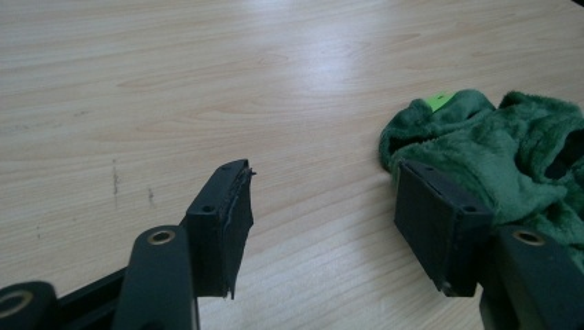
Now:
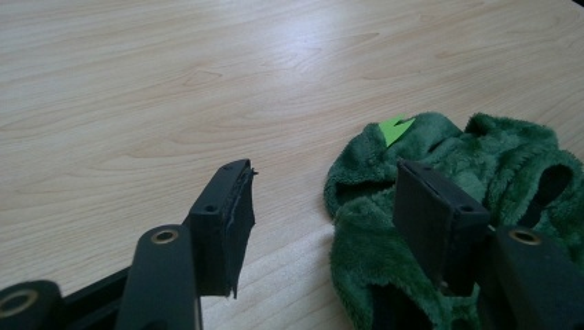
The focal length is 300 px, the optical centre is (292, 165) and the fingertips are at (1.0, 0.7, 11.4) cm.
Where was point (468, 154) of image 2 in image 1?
[504, 117]
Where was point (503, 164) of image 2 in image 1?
[533, 127]
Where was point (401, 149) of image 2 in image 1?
[445, 113]
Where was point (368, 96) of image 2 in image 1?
[412, 82]
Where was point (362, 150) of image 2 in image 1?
[411, 116]
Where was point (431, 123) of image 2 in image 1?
[470, 96]
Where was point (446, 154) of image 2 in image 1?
[484, 117]
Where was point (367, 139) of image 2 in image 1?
[414, 108]
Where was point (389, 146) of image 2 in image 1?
[434, 111]
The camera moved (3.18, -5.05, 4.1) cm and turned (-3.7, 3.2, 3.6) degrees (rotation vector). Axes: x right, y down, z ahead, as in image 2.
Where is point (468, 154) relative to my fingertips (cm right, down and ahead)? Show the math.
Match in image 1: (504, 117)
Lens distortion: small
Corrected for the turn = (504, 117) rotated by (3.7, -3.2, -3.6) degrees = (479, 87)
Parallax in y = 87 - 154 = -67 px
Pixels from centre = 87 - 165 = -78 px
Depth = (focal length * move down - pixels from centre * move ahead) / parallax = (300 * (-5.05) - (-78) * 4.1) / (-67) = (-1515 - (-319.8)) / (-67) = -1195.2 / (-67) = 17.8 cm
Right of the camera = (x - centre x) * depth / focal length = (468 - 292) * 17.8 / 300 = 10.4 cm
Down from the camera = (y - centre y) * depth / focal length = (154 - 165) * 17.8 / 300 = -0.7 cm
Offset = (right, down, depth) - fingertips = (10.4, -0.7, 17.8) - (1.0, 0.7, 11.4) = (9.4, -1.4, 6.4) cm
Would the fingertips close on that exact spot? no
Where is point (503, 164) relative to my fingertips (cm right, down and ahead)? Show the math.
Match in image 1: (533, 127)
Lens distortion: small
Corrected for the turn = (533, 127) rotated by (3.7, -3.2, -3.6) degrees = (506, 95)
Parallax in y = 95 - 164 = -69 px
Pixels from centre = 95 - 165 = -70 px
Depth = (focal length * move down - pixels from centre * move ahead) / parallax = (300 * (-5.05) - (-70) * 4.1) / (-69) = (-1515 - (-287)) / (-69) = -1228 / (-69) = 17.8 cm
Right of the camera ~ 12.7 cm
Down from the camera ~ -0.1 cm
Offset = (right, down, depth) - fingertips = (12.7, -0.1, 17.8) - (1.0, 0.7, 11.4) = (11.7, -0.8, 6.4) cm
Would the fingertips close on that exact spot? no
